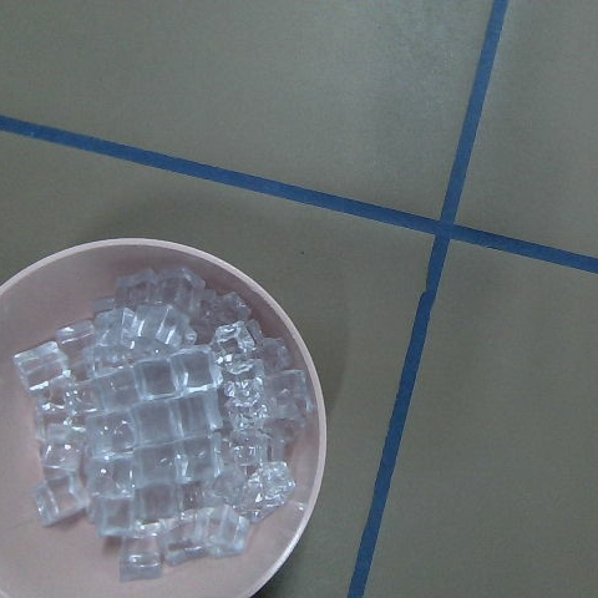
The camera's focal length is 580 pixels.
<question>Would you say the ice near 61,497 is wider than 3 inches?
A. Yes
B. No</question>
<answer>B. No</answer>
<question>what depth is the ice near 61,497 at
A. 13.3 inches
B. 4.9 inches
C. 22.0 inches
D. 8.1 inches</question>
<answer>A. 13.3 inches</answer>
